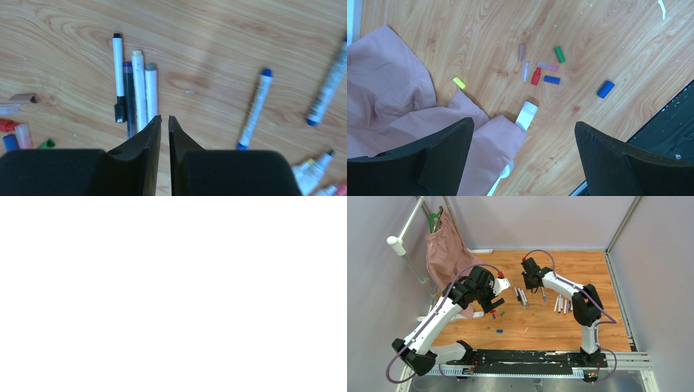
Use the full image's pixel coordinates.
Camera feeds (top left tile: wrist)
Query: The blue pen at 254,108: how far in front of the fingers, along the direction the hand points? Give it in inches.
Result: Around 1.4 in forward.
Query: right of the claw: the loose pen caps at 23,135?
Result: No
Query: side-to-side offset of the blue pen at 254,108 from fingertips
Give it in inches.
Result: 3.9 in right or so.
